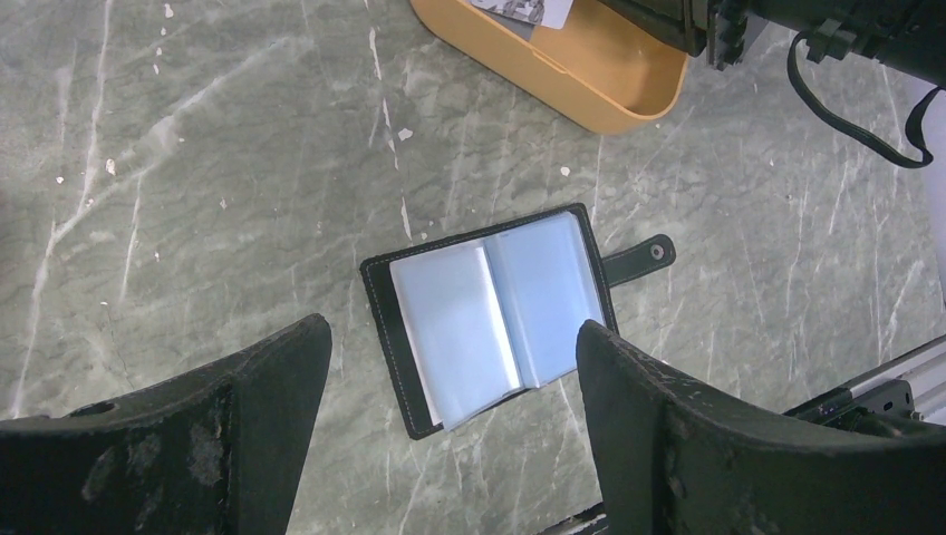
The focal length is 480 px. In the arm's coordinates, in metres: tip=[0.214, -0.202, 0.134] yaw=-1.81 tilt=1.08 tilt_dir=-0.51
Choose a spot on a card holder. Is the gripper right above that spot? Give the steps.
Card holder: pixel (478, 270)
Where the gripper would land: (357, 327)
Gap right in the image ≈ 0.067 m
Gap up in the image ≈ 0.035 m
Image right, in the arm's axes = (cos(yaw), sin(yaw)) = (cos(-1.81), sin(-1.81)) = (-0.237, -0.972)
Image up, in the arm's axes = (-sin(yaw), cos(yaw)) = (0.972, -0.237)
Move = gap right * image right + gap up * image up = 0.067 * (-0.237, -0.972) + 0.035 * (0.972, -0.237) = (0.018, -0.073) m
Target = tip + move = (0.214, -0.202) + (0.018, -0.073) = (0.232, -0.275) m
Length of the move = sqrt(0.018^2 + (-0.073)^2) = 0.075 m
Lined up (within 0.02 m)? 0.075 >= 0.02, so no
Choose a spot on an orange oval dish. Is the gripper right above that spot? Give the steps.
Orange oval dish: pixel (592, 67)
Where the gripper would land: (357, 327)
Gap right in the image ≈ 0.154 m
Gap up in the image ≈ 0.185 m
Image right, in the arm's axes = (cos(yaw), sin(yaw)) = (cos(-1.81), sin(-1.81)) = (-0.237, -0.972)
Image up, in the arm's axes = (-sin(yaw), cos(yaw)) = (0.972, -0.237)
Move = gap right * image right + gap up * image up = 0.154 * (-0.237, -0.972) + 0.185 * (0.972, -0.237) = (0.143, -0.194) m
Target = tip + move = (0.214, -0.202) + (0.143, -0.194) = (0.357, -0.396) m
Length of the move = sqrt(0.143^2 + (-0.194)^2) = 0.241 m
Lined up (within 0.02 m)? 0.241 >= 0.02, so no
